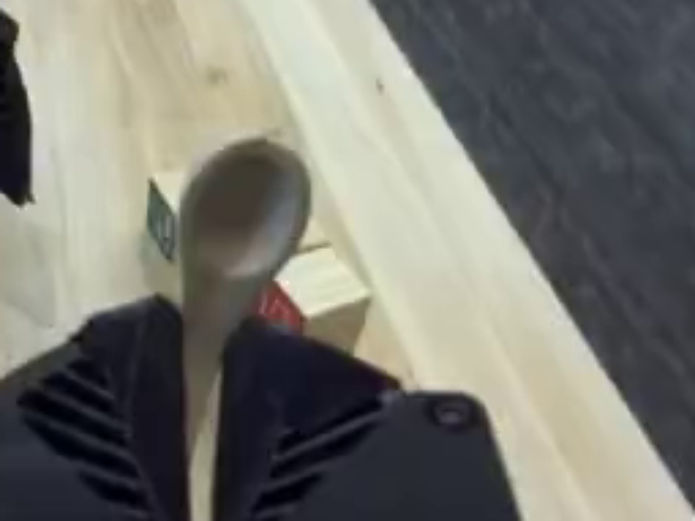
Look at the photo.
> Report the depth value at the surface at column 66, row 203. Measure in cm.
46.0 cm
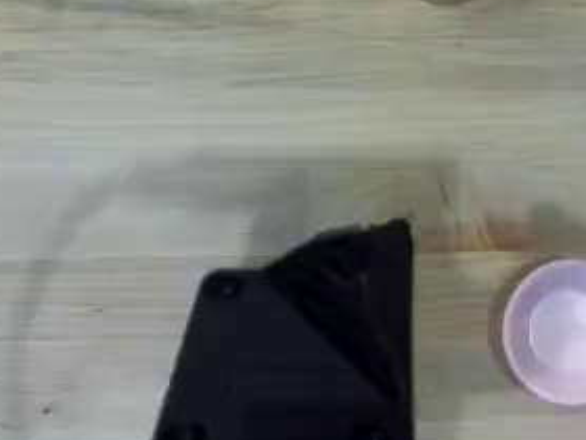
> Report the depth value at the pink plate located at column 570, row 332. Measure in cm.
41.1 cm
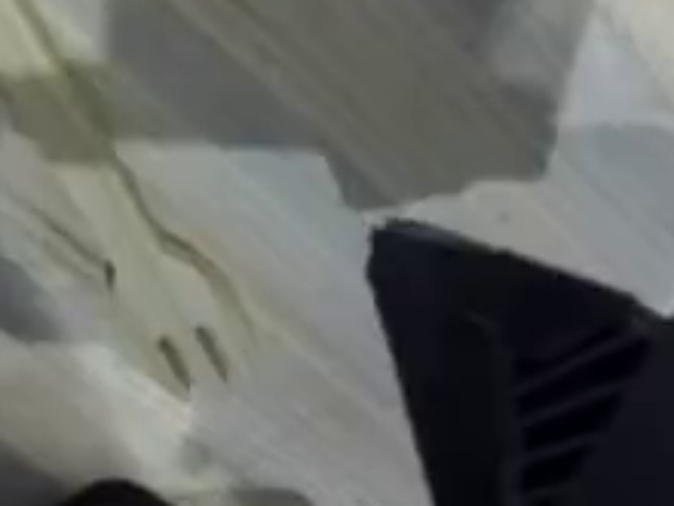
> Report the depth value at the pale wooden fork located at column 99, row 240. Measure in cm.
21.8 cm
